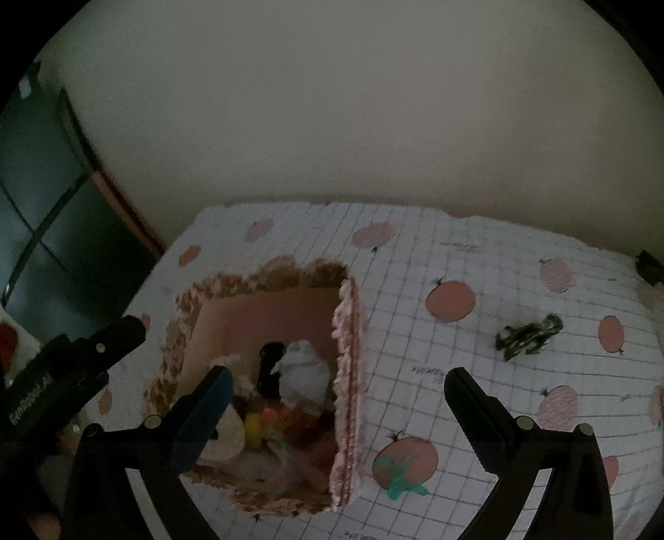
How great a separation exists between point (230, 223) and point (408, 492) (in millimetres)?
633

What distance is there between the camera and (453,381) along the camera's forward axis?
9.0 cm

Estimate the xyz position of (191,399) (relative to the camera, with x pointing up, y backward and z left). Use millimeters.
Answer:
(-39, -73, 52)

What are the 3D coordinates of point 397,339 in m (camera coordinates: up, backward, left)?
(-0.061, -0.308, -0.075)

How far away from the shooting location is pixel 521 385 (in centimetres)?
22.7

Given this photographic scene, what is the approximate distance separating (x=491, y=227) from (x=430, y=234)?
0.118m

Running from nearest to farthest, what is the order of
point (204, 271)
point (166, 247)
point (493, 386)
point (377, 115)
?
point (493, 386)
point (377, 115)
point (204, 271)
point (166, 247)

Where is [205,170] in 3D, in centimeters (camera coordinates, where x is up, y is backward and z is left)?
(35.6, -61.8, 39.1)

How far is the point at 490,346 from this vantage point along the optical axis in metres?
0.268

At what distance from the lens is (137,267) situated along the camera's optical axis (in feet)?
3.742

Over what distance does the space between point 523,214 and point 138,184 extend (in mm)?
1371

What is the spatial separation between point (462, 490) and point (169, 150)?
102.1cm

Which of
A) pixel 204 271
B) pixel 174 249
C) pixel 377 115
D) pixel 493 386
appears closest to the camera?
pixel 493 386

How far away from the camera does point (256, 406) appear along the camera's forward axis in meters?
0.273

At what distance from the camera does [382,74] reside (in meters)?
0.298

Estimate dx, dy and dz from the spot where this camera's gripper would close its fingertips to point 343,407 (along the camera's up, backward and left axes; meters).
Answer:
(-0.051, -0.046, -0.003)

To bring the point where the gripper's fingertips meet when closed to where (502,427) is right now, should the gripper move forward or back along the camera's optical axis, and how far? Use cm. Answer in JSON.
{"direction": "back", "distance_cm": 7.1}

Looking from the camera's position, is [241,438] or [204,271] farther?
[204,271]

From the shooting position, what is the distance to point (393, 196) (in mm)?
494

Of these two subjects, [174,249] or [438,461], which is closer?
[438,461]

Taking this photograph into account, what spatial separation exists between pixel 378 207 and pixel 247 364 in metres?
0.361

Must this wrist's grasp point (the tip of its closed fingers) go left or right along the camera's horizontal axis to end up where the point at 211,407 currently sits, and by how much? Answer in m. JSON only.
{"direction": "left", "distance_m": 0.048}

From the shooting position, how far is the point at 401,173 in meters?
0.443

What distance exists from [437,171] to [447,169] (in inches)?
0.87

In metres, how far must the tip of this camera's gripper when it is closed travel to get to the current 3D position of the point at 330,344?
0.183

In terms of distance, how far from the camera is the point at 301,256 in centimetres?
43.6
